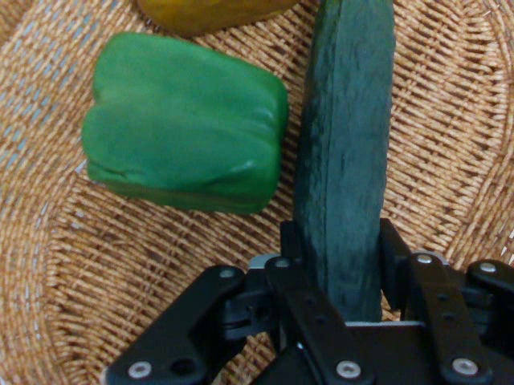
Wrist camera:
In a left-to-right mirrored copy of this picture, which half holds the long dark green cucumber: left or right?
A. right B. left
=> B
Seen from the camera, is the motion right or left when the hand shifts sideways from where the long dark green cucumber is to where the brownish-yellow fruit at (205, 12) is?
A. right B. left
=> B
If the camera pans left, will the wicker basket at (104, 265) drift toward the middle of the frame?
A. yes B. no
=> A
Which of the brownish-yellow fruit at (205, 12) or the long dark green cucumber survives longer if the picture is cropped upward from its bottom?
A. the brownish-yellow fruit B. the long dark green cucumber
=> A
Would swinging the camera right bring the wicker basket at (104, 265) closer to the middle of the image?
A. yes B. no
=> B
